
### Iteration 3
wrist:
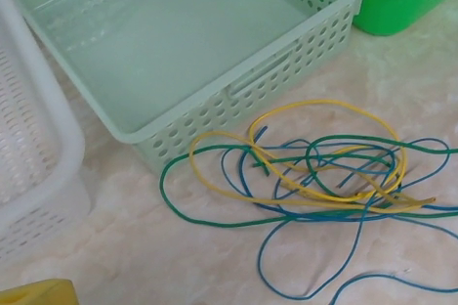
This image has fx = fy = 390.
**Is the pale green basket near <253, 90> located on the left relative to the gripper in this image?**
yes


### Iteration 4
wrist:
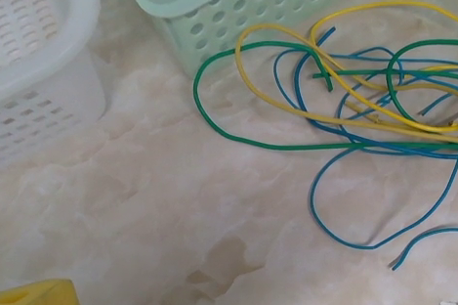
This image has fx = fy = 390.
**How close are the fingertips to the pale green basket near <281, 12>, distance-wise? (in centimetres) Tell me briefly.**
roughly 22.1 cm


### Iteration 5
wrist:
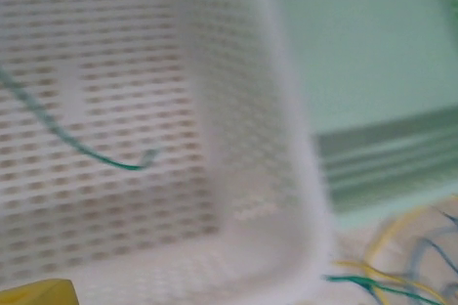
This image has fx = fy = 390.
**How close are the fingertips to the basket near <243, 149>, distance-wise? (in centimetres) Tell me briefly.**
Looks like 17.7 cm.

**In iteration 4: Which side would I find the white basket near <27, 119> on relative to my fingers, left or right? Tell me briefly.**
My answer: left.

